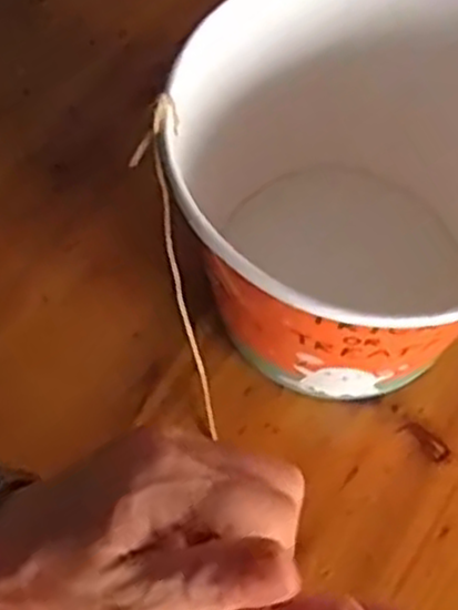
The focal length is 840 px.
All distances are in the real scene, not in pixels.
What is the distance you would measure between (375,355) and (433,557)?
0.112 meters

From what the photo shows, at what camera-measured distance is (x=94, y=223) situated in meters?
0.450

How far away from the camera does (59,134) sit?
0.470m

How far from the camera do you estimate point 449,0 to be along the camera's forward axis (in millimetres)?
349

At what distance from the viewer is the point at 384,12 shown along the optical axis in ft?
1.177

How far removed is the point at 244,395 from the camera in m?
0.412

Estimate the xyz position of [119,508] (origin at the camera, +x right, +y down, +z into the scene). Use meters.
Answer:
(-0.033, 0.062, 0.254)

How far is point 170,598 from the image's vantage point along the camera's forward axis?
24.7cm

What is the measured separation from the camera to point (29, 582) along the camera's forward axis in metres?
0.263

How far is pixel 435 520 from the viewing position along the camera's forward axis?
0.386 metres

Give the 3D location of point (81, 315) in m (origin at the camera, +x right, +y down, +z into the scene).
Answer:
(-0.074, 0.006, 0.430)

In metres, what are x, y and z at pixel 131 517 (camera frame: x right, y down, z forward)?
(-0.029, 0.065, 0.254)

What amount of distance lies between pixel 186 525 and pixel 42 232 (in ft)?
0.766

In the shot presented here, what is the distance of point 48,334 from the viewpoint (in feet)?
1.401
